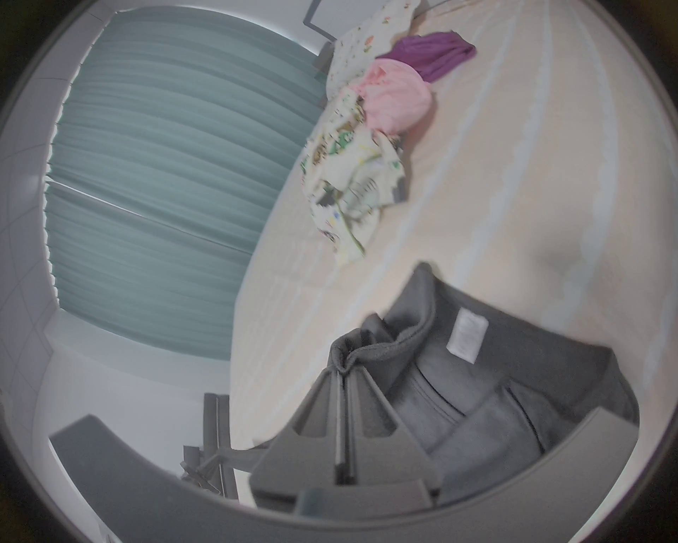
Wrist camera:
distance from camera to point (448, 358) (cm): 11.3
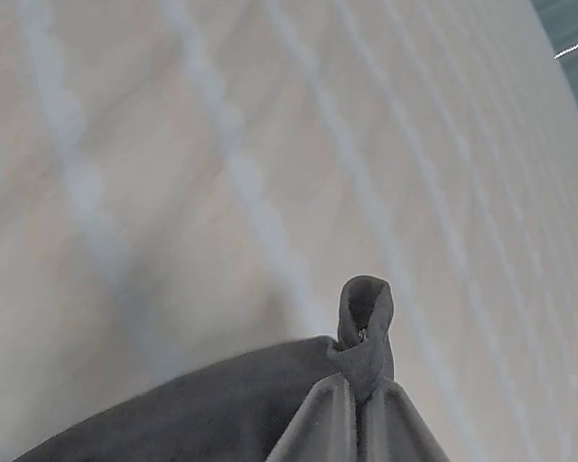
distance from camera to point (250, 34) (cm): 21.7
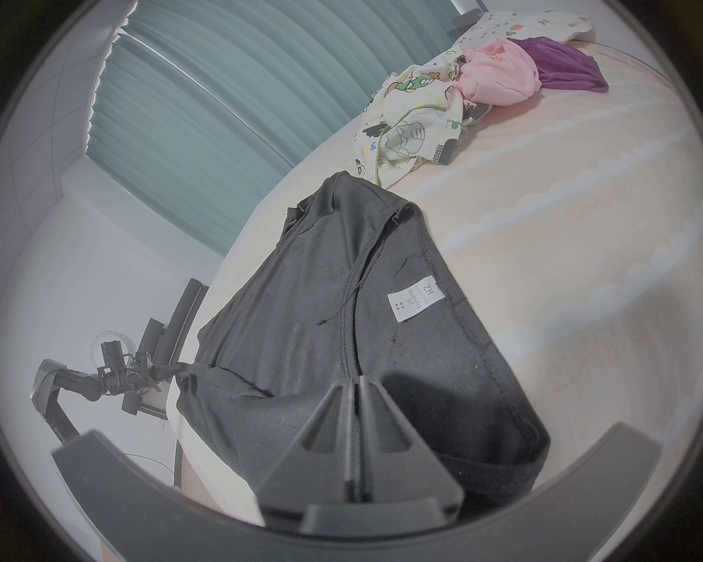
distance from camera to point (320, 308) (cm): 16.8
